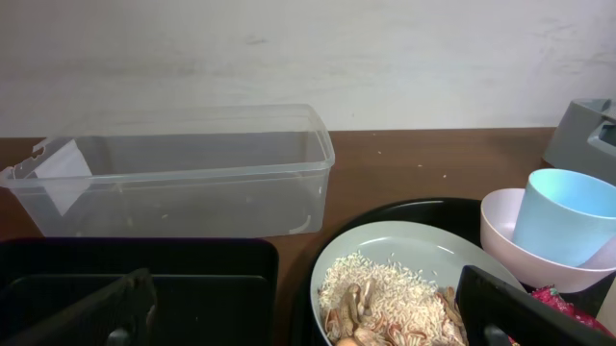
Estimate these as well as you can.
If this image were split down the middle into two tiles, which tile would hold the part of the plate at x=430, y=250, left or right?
right
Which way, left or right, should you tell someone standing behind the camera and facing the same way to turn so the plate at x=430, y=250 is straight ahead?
right
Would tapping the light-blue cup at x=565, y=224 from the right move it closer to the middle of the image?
yes
